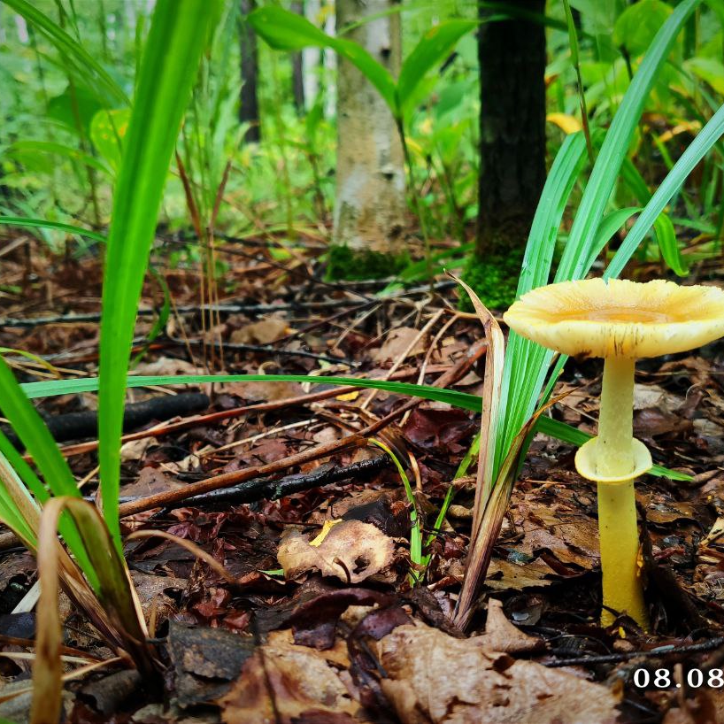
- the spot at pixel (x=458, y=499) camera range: 0.335 meters
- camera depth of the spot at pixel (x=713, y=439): 0.381 meters
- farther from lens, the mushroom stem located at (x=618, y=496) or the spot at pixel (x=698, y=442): the spot at pixel (x=698, y=442)
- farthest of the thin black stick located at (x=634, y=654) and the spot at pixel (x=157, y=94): the thin black stick located at (x=634, y=654)
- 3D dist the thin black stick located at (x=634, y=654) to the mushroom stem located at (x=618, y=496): 0.050 meters
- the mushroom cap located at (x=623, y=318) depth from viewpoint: 0.238 meters
